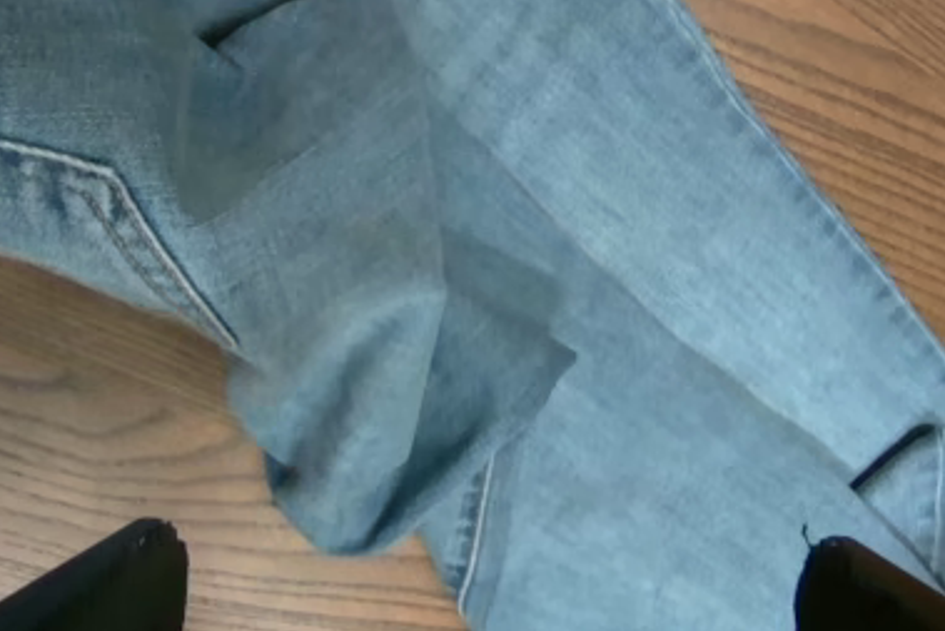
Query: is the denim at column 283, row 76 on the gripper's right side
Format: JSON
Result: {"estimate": false}
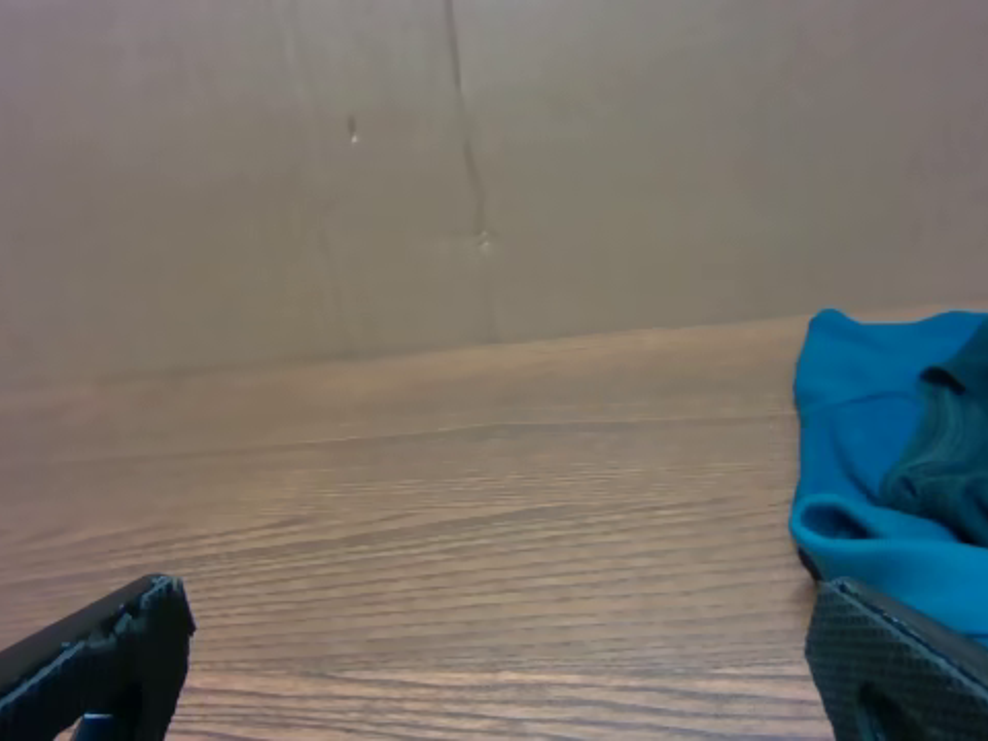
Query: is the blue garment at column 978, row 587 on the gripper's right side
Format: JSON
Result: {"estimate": true}
